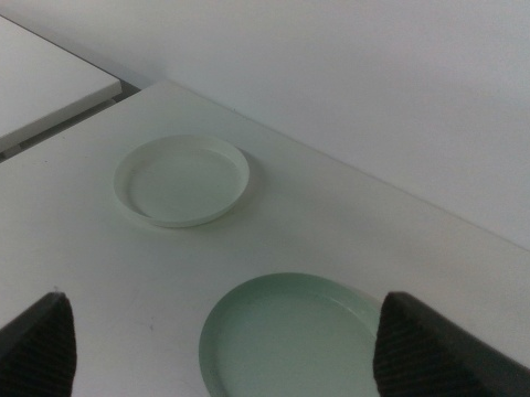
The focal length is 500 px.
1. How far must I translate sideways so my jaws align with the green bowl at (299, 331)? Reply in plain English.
The left-right offset of the green bowl at (299, 331) with respect to the end effector is 0.095 metres to the right.
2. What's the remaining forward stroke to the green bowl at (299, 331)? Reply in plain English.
For the fingertips to be even with the green bowl at (299, 331), the arm must advance 0.329 metres.
